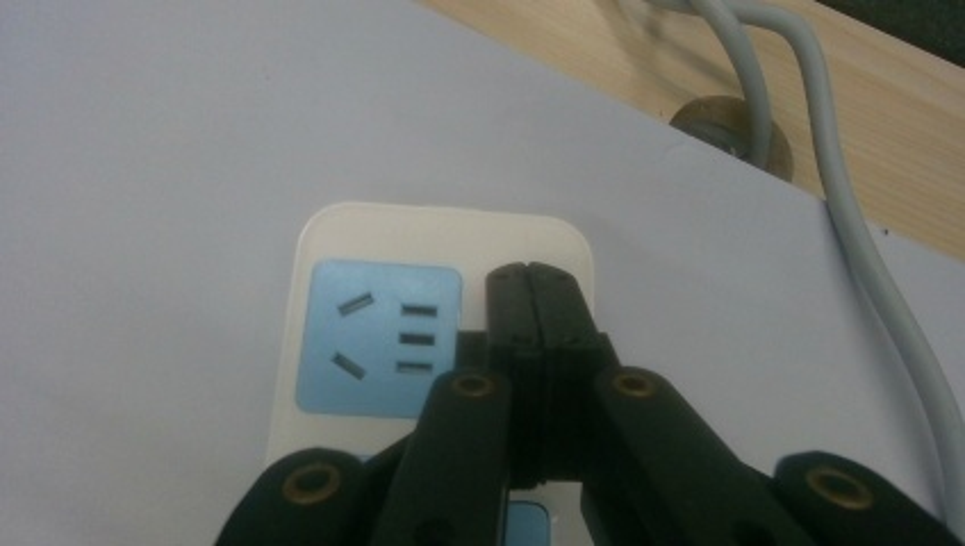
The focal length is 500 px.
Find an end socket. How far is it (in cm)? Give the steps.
Location: (378, 337)
Edges: (372, 415), (385, 261)
Size in pixels = √((385 - 372)² + (415 - 261)²) = 155 px
True size ≈ 3.4 cm
Depth = focal length × true size / size in pixels = 500 × 3.4 / 155 = 11.0 cm
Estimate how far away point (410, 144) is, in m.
0.155
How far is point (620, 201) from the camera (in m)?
0.155
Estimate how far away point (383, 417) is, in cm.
10.7
